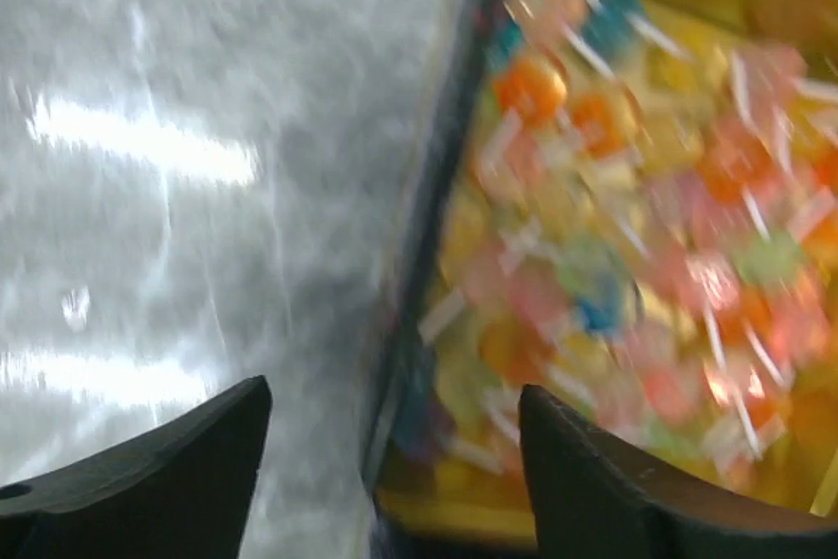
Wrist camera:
**Which way, and how far, should the hand shift sideways to be centered on the gold-lined tin tray located at (817, 470)?**
Roughly 0.157 m right for the gold-lined tin tray located at (817, 470).

**From the tips of the fingers, how far forward along the approach axis is the gold-lined tin tray located at (817, 470)?**
Approximately 0.012 m.

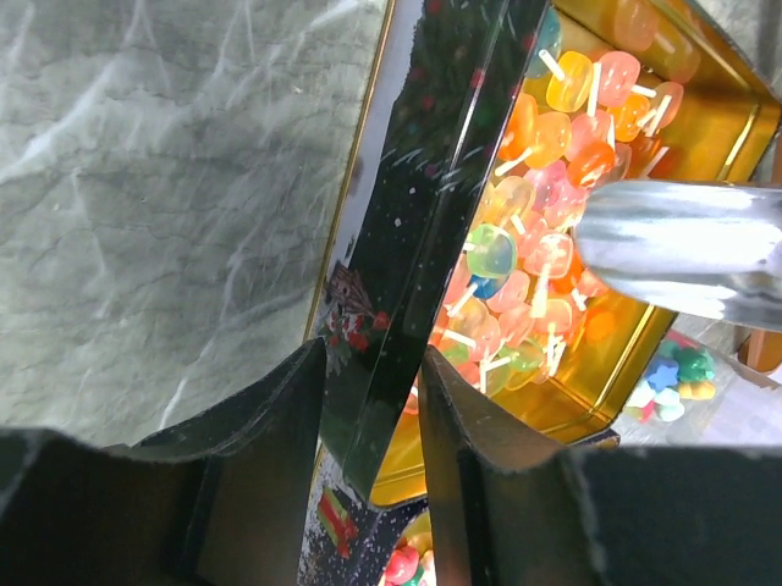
**Which way, and how far, should the hand shift sideways to be centered on the gold-lined tin tray located at (717, 137)?**
Roughly 0.150 m right for the gold-lined tin tray located at (717, 137).

**From the tips of the fingers, how far forward along the approach axis is the gold-lined tin tray located at (717, 137)?**
Approximately 0.109 m.

